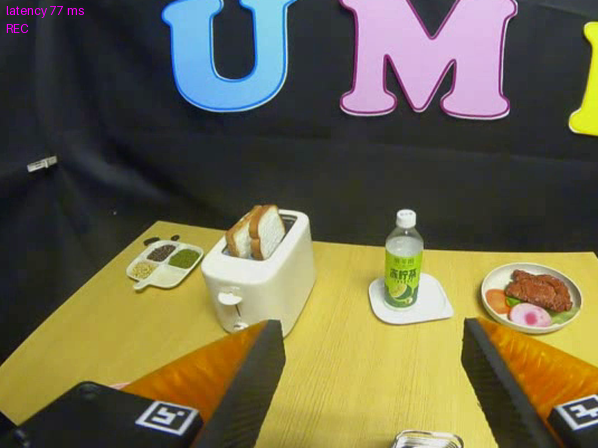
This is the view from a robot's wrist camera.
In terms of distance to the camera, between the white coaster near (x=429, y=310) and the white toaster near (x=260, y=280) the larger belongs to the white coaster.
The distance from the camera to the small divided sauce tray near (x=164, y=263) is 796 mm.
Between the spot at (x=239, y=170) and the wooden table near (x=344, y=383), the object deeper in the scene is the spot at (x=239, y=170).
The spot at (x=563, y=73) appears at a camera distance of 525 mm.
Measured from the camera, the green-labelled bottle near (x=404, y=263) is 542 mm away.
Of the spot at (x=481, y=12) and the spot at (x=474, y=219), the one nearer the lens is the spot at (x=481, y=12).
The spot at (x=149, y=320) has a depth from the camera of 641 mm.
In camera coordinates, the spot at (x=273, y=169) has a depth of 822 mm.
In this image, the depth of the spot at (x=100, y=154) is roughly 939 mm.
